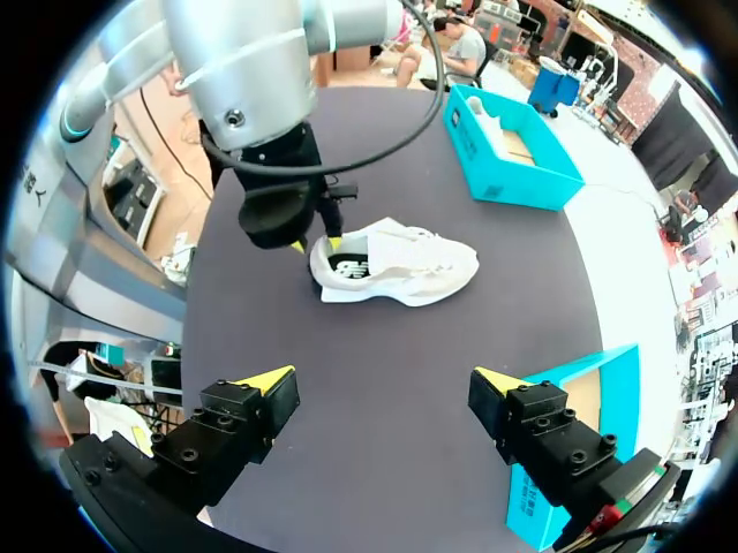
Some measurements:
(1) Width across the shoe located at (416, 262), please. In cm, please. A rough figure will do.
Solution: 12 cm
